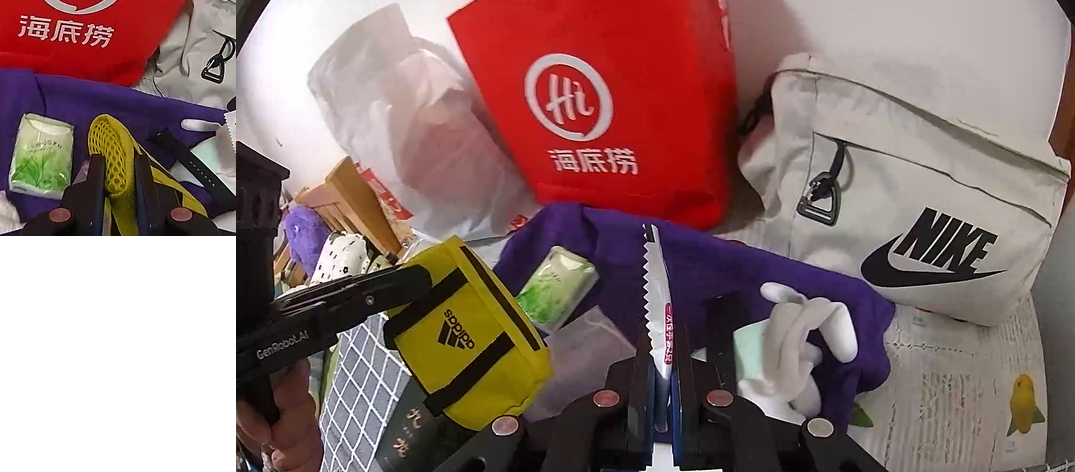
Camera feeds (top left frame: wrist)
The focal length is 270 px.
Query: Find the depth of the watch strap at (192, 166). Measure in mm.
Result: Depth: 294mm.
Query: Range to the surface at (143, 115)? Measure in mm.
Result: I'd estimate 339mm.
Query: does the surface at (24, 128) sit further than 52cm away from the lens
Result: no
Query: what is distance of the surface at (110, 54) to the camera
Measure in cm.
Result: Roughly 29.5cm from the viewpoint.
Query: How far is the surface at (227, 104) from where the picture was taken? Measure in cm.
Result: Somewhere near 37.6cm.
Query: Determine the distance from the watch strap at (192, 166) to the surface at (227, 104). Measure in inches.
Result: The distance is about 5.3in.
